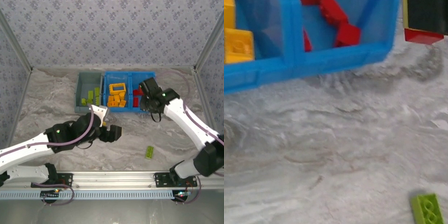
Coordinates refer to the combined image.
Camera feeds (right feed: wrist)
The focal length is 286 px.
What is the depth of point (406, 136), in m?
0.43
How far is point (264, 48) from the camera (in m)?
0.36
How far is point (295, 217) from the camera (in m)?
0.32
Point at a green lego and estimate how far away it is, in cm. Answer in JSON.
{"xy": [428, 217], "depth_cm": 38.4}
